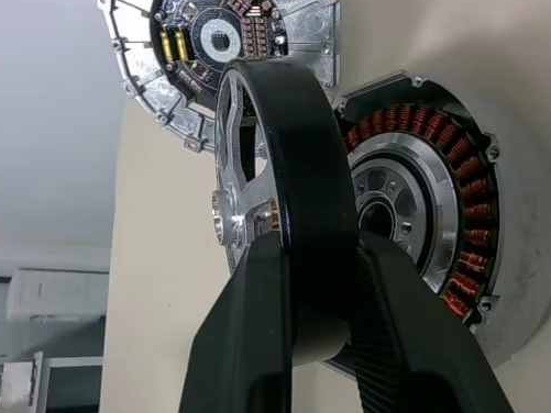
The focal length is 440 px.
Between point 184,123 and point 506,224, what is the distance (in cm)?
12.4

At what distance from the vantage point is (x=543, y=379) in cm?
10.9

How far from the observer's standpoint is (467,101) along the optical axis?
112 millimetres

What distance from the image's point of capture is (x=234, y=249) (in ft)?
0.52

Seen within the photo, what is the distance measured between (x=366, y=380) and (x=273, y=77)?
61 mm

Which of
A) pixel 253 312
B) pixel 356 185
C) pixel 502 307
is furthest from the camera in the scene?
pixel 356 185

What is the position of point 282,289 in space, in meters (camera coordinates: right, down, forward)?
(0.001, 0.013, 0.069)

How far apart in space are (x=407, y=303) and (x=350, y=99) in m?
0.09

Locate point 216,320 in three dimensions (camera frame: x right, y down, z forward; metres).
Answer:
(-0.009, 0.018, 0.068)

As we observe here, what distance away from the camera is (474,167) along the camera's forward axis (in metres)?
0.11

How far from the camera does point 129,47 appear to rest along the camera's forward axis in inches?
6.34

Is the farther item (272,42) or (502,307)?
(272,42)

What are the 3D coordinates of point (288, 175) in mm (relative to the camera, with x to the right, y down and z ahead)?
(2, -6, 79)

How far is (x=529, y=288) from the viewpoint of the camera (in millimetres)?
104

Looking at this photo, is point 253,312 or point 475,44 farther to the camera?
point 475,44

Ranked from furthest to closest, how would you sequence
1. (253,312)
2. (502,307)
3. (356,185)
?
(356,185) → (502,307) → (253,312)

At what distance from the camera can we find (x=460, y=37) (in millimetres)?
138

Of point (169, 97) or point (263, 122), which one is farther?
point (169, 97)

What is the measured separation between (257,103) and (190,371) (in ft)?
0.17

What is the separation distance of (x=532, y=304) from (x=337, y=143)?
0.216ft

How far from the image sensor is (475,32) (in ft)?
0.44

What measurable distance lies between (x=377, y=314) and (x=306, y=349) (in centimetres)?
2.5

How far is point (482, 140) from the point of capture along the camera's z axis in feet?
0.36
